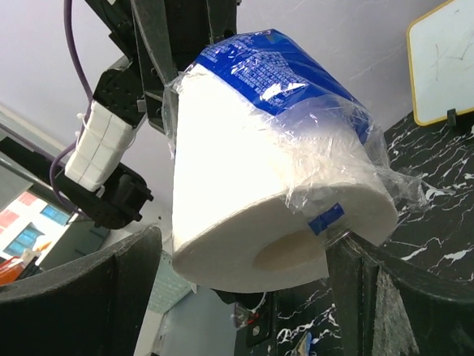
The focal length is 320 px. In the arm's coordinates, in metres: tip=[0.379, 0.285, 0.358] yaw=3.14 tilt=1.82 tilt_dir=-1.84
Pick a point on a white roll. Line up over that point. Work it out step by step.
White roll: pixel (240, 241)
Spot straight below the gripper: (243, 231)
Offset right in the picture ≈ 0.006 m
Offset up in the picture ≈ -0.018 m
Picture right, in the arm's axes = (cos(yaw), sin(yaw)) = (cos(3.14), sin(3.14)) = (-1.000, 0.002)
Picture up, in the arm's axes = (-sin(yaw), cos(yaw)) = (-0.002, -1.000)
Move = offset right × picture right + offset up × picture up = 0.006 × (-1.000, 0.002) + (-0.018) × (-0.002, -1.000) = (-0.006, 0.018) m
Target = tip + move = (0.379, 0.285) + (-0.006, 0.018) = (0.373, 0.303) m
Length of the move = √((-0.006)² + 0.018²) = 0.019 m
Lined up to begin with (within 0.02 m)? 0.019 < 0.02, so yes
